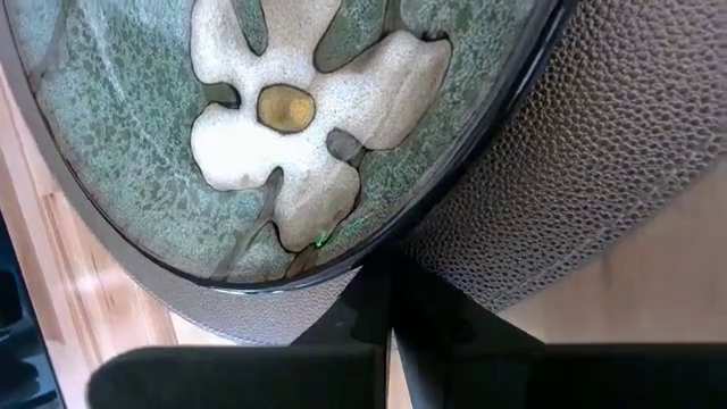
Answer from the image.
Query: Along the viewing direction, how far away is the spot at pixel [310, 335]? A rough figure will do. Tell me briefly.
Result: About 59mm.
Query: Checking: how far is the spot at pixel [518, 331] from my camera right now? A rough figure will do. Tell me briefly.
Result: Around 62mm.
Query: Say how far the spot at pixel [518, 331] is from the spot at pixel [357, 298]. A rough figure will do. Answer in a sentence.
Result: My estimate is 30mm.
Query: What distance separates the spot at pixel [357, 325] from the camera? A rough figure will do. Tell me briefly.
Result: 62mm or so.
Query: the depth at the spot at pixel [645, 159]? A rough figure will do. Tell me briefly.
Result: Approximately 74mm.
